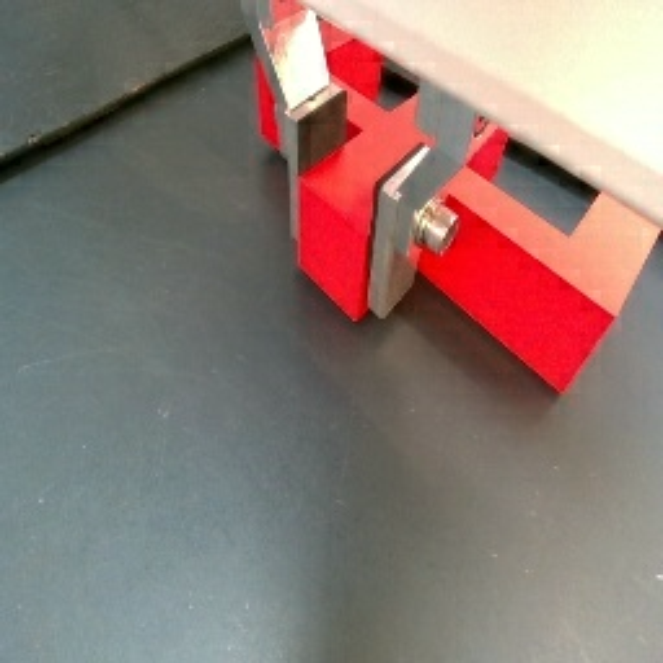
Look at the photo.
pixel x=563, y=596 depth from viewpoint = 4 inches.
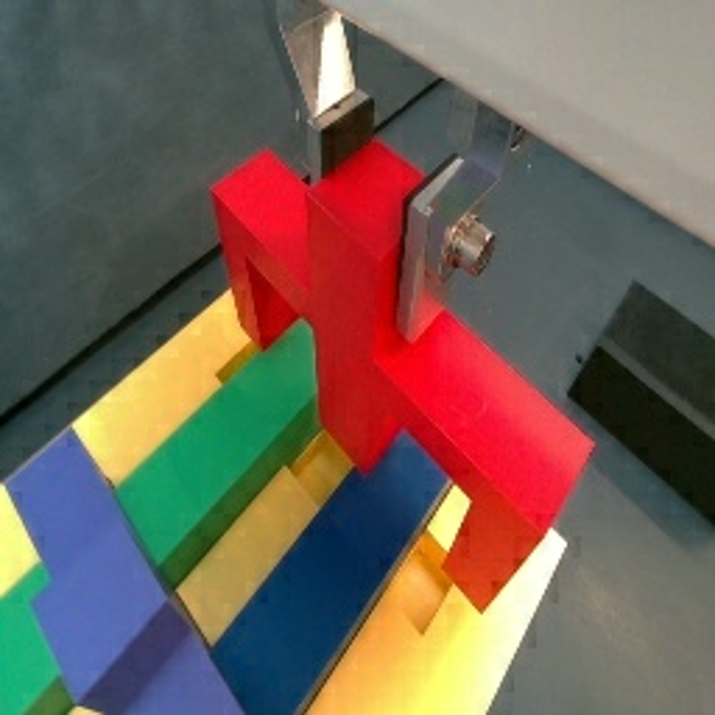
pixel x=51, y=241 depth from viewpoint = 12 inches.
